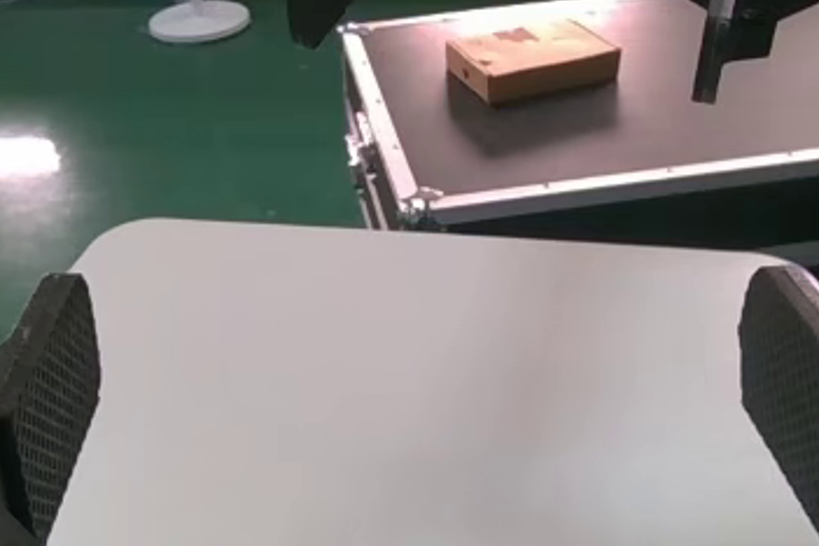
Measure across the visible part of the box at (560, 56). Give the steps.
Real size ~ 28.7 cm
Edge pixels: (454, 74), (618, 47)
Size in the image = sqrt((618 - 454)**2 + (74 - 47)**2) = 166 px
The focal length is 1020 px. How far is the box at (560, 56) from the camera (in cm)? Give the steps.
Distance = focal length * real size / size in the image = 1020 * 28.7 / 166 = 176.3 cm
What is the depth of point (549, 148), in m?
1.530
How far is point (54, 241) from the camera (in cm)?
247.1
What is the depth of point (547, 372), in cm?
69.5
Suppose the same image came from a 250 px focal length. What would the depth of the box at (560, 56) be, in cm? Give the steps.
Distance = focal length * real size / size in the image = 250 * 28.7 / 166 = 43.2 cm
